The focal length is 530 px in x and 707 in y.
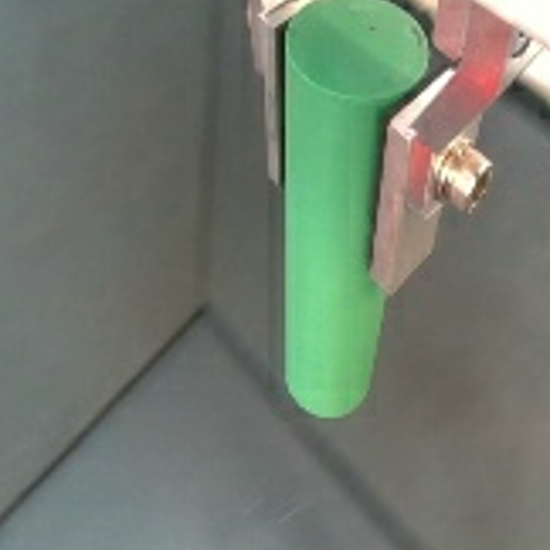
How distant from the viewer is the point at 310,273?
0.156 meters

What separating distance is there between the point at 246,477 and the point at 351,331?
8.59 inches

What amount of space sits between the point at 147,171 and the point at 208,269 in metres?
0.070

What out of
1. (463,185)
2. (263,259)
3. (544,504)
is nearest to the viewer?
(463,185)

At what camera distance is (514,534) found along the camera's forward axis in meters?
0.295

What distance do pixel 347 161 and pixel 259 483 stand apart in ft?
0.860

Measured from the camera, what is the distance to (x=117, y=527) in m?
0.346

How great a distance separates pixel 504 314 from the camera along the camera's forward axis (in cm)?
30.0

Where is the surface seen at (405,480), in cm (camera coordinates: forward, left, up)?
(32.7, -8.3, -9.8)

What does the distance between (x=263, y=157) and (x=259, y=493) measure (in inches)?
6.89

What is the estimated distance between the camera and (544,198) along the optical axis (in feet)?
0.947

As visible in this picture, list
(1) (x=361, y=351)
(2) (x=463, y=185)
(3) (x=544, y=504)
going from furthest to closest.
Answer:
1. (3) (x=544, y=504)
2. (1) (x=361, y=351)
3. (2) (x=463, y=185)

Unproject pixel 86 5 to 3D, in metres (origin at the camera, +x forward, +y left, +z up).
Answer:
(0.357, 0.121, 0.130)

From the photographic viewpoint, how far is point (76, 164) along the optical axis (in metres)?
0.360

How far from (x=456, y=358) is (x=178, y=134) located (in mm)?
228

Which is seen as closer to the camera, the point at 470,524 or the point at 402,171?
the point at 402,171

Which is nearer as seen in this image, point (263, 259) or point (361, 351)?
point (361, 351)

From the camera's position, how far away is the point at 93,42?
1.184 feet

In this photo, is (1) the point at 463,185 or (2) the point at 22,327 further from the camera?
(2) the point at 22,327

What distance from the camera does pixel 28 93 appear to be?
0.343 meters

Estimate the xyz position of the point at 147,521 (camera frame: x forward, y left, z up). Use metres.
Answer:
(0.348, 0.083, -0.121)

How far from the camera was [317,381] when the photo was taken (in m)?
0.181

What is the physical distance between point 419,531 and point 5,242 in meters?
0.291
